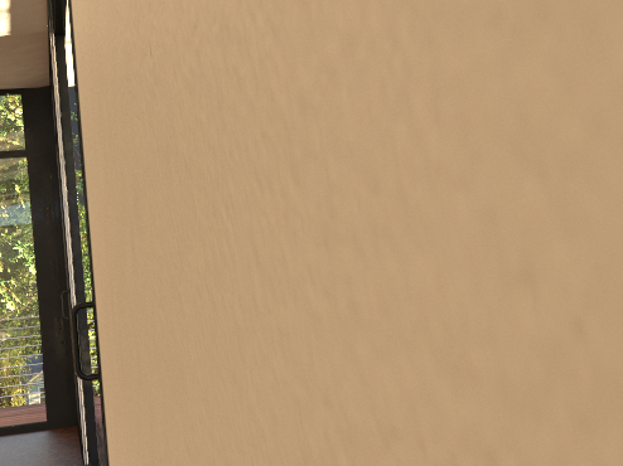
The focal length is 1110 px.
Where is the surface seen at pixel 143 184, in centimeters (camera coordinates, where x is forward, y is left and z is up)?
(58, 9, 3)

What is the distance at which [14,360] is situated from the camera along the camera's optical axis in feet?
26.8

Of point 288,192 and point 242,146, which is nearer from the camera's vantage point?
point 288,192

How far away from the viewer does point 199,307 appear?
390 millimetres

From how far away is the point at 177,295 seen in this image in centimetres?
46

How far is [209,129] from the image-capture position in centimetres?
33

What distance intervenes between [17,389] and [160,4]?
26.5 feet

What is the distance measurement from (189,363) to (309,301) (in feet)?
0.74

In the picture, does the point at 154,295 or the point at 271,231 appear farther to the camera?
the point at 154,295

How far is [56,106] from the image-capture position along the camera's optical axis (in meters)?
6.45

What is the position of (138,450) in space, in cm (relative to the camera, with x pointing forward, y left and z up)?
(81, 12, -16)

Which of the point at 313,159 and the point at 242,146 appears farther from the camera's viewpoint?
the point at 242,146

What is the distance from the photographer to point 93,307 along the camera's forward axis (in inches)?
94.9

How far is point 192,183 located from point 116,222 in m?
0.47

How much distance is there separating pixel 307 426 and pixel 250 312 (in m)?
0.06

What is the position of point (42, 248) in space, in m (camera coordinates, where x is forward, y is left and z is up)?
(8.23, 1.95, -0.11)

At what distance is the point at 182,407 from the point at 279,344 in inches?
9.3

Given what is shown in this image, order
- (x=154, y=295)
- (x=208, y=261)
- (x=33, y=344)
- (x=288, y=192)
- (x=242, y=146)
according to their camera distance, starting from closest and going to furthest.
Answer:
(x=288, y=192)
(x=242, y=146)
(x=208, y=261)
(x=154, y=295)
(x=33, y=344)

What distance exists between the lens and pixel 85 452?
6404 mm

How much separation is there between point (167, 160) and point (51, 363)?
8026 mm

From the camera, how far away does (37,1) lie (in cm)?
574

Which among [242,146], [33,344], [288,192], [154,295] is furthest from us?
[33,344]

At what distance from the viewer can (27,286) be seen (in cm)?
821
